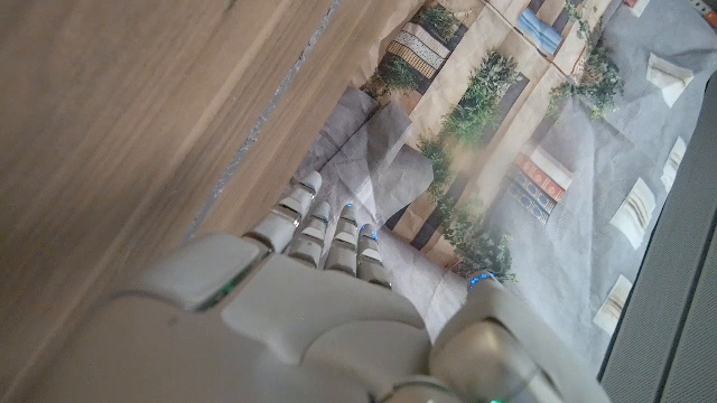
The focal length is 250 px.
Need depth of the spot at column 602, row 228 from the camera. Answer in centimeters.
60.4
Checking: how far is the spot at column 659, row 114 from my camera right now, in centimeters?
62.9
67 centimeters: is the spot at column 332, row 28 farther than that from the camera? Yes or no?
No
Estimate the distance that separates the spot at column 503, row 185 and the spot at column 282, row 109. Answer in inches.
19.8
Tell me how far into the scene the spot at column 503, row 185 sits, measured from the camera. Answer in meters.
0.576
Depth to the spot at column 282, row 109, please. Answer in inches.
12.1
